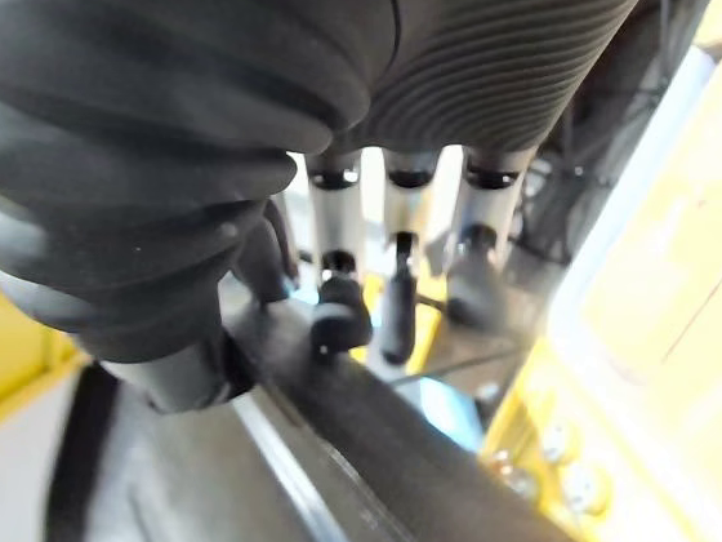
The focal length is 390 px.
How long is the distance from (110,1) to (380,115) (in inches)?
2.26

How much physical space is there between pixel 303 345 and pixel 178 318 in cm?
4.2

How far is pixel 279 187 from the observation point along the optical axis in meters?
0.072

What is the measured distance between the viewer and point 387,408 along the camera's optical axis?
0.302 feet

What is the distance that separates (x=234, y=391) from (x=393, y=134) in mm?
81

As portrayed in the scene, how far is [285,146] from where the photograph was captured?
0.221ft

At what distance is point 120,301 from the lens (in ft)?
0.215

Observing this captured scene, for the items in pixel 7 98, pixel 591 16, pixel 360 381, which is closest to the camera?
pixel 7 98

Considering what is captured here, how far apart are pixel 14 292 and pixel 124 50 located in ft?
0.176

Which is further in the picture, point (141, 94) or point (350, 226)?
point (350, 226)

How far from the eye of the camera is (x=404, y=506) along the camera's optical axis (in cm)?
7.2

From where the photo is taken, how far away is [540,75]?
0.257 ft

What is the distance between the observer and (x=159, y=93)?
0.161ft

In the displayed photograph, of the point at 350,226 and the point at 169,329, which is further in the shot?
the point at 350,226

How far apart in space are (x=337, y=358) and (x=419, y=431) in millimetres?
31

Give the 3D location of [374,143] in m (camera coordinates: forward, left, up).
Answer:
(0.102, -0.003, 0.032)

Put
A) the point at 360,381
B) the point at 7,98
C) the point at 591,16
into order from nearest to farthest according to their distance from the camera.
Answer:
the point at 7,98
the point at 591,16
the point at 360,381

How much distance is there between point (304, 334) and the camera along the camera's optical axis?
11.4 cm

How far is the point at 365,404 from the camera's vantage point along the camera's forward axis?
0.093 meters

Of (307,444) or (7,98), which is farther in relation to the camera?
(307,444)

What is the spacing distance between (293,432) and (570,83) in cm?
9.8

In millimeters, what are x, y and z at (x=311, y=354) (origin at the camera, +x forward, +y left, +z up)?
(107, 14, -24)

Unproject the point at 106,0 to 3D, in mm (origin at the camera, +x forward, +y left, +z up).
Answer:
(42, 27, 29)
